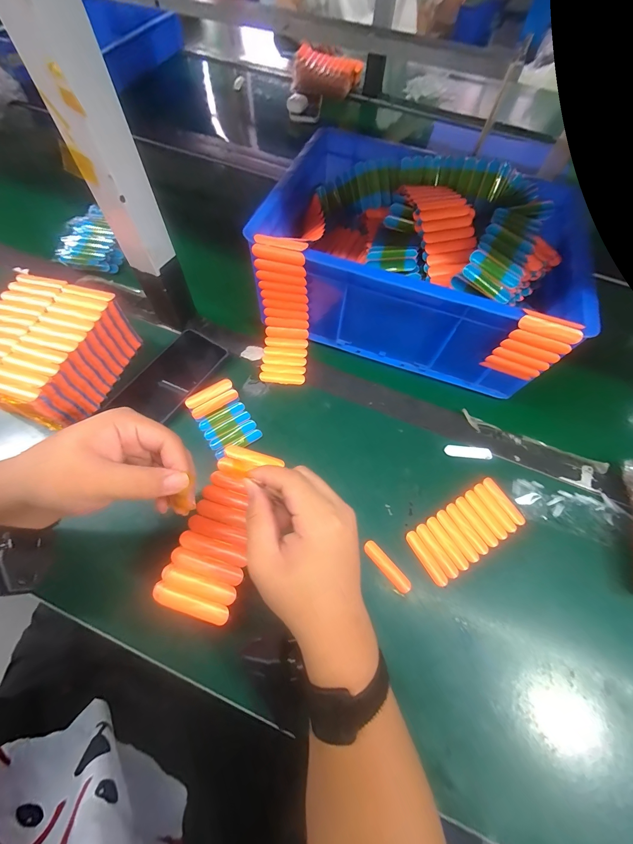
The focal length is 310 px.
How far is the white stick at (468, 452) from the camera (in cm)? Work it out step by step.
Endpoints: (443, 450), (492, 454)
True size ≈ 6.4 cm
Apparent size = √((492 - 443)² + (454 - 450)²) = 49 px
Depth = focal length × true size / apparent size = 310 × 6.4 / 49 = 40.5 cm
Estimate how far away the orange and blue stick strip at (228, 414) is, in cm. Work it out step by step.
Endpoints: (209, 386), (244, 447)
True size ≈ 9.2 cm
Apparent size = √((244 - 209)² + (447 - 386)²) = 70 px
Depth = focal length × true size / apparent size = 310 × 9.2 / 70 = 40.7 cm
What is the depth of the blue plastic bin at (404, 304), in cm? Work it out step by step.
Endpoints: (243, 227), (599, 316)
True size ≈ 53.6 cm
Apparent size = √((599 - 243)² + (316 - 227)²) = 367 px
Depth = focal length × true size / apparent size = 310 × 53.6 / 367 = 45.3 cm
